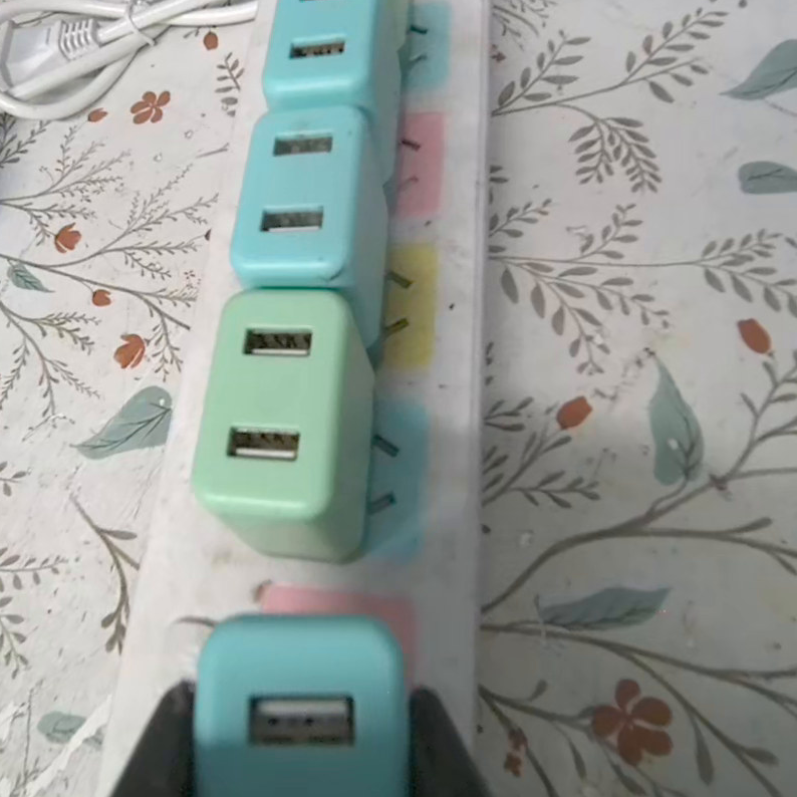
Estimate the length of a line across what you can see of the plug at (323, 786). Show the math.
Actual span ≈ 2.3 cm
Edge pixels: (194, 786), (410, 786)
Apparent span = 410 - 194 = 216 px
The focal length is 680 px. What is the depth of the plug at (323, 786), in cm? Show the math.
Depth = focal length × actual span / apparent span = 680 × 2.3 / 216 = 7.2 cm
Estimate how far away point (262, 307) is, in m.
0.127
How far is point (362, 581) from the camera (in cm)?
14.7
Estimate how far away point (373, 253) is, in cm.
14.8
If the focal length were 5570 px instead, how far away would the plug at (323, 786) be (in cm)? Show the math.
Depth = focal length × actual span / apparent span = 5570 × 2.3 / 216 = 59.3 cm
